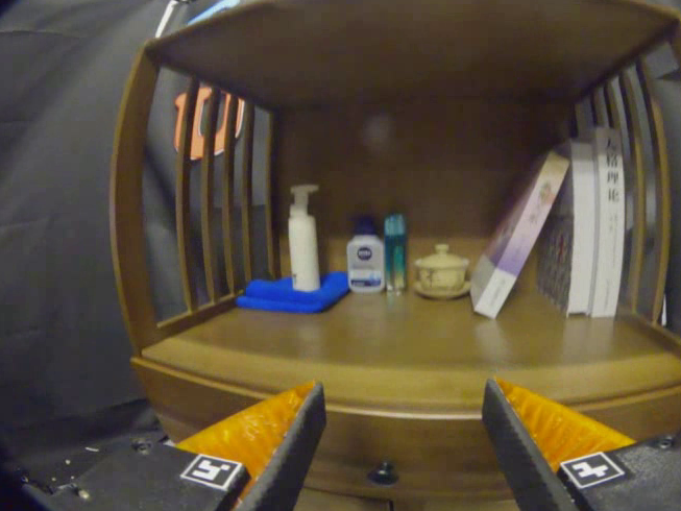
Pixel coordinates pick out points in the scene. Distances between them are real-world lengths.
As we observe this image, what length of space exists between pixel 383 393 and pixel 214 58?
1.468ft

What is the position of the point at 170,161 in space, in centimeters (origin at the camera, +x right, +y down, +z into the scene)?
(-58.9, -35.0, 98.2)

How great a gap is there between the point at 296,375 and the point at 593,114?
543 mm

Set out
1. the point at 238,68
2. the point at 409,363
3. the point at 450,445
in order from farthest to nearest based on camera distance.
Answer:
the point at 238,68, the point at 409,363, the point at 450,445

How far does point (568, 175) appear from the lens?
1.081 feet

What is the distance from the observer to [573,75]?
1.002ft

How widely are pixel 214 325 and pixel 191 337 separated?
0.043 metres

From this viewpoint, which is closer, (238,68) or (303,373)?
(303,373)

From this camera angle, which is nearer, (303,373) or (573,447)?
(573,447)

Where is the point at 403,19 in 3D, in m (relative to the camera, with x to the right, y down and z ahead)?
(0.046, -0.268, 0.247)

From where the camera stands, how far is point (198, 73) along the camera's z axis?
0.356 meters

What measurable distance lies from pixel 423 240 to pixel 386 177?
137 mm

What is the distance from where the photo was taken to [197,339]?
357 millimetres

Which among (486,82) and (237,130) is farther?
(237,130)

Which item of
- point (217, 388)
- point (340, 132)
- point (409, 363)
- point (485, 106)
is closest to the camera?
point (217, 388)

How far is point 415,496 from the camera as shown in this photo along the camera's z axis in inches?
8.56

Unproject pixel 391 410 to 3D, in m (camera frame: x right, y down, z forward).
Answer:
(0.032, 0.128, 0.216)

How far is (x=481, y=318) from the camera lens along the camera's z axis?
0.379 m

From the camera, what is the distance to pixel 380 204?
55.9cm

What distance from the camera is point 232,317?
436 mm

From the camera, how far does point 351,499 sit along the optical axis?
9.05 inches

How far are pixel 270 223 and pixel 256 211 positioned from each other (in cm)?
3.8

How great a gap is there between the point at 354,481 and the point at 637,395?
0.254m
